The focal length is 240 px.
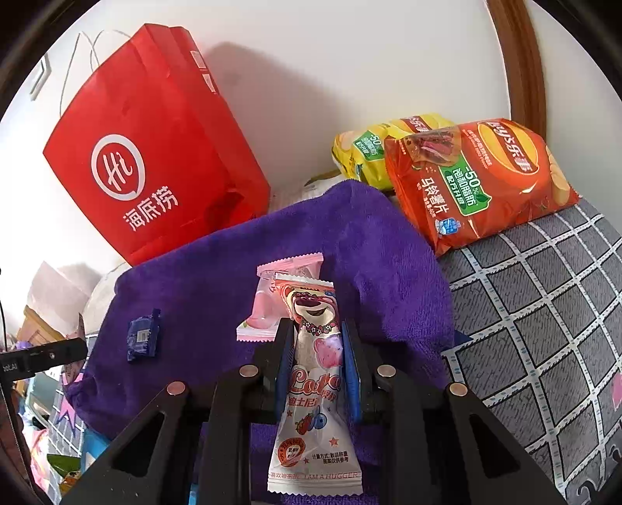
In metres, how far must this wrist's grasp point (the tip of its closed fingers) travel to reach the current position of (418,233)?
0.081

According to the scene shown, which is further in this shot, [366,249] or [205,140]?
[205,140]

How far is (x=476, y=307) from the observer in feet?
0.403

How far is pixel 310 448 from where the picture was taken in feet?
0.230

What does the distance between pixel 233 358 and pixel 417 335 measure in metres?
0.124

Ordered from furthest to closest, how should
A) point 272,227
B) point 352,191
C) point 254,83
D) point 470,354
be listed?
point 254,83, point 272,227, point 352,191, point 470,354

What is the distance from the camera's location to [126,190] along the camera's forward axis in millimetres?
197

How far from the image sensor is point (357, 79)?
24.5cm

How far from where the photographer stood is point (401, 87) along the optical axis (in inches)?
9.96

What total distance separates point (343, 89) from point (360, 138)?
107 mm

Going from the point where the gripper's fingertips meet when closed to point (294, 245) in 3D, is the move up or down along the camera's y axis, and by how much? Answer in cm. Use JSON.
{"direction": "up", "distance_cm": 5.3}

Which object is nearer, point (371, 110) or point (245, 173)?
point (245, 173)

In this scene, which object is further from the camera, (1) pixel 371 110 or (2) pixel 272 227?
(1) pixel 371 110

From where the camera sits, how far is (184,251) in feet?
0.762

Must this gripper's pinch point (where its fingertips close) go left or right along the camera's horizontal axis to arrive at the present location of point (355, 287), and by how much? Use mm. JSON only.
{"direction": "right", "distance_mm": 25}

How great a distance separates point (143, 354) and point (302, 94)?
1.158 feet

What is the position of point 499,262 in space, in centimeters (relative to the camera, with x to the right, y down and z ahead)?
(13.1, -0.2, 13.4)

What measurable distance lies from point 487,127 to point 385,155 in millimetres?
104

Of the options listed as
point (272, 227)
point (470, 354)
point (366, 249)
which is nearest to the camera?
point (470, 354)

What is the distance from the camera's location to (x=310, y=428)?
7.8 cm

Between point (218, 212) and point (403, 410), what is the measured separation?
0.796 feet

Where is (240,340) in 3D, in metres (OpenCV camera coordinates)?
(-0.050, 0.050, 0.149)

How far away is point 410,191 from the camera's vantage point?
15.9cm

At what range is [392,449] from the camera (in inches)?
1.70

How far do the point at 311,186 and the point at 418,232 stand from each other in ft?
0.660

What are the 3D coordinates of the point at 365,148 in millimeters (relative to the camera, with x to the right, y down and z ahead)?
(49, -114, 212)

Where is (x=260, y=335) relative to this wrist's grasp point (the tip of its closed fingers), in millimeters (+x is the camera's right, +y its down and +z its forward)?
(-36, 8, 16)
